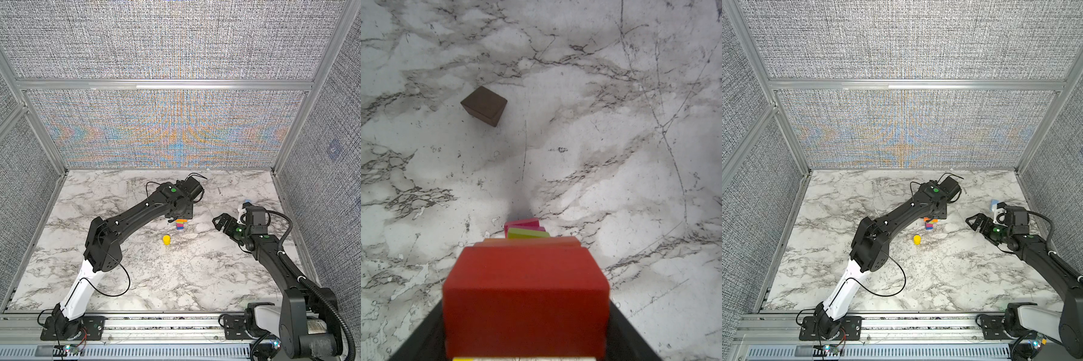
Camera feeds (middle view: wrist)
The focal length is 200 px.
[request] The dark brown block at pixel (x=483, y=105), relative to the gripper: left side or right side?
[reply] left
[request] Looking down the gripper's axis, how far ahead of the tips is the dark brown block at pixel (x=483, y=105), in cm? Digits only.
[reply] 12.4
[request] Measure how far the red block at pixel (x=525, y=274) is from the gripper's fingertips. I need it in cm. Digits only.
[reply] 2.5
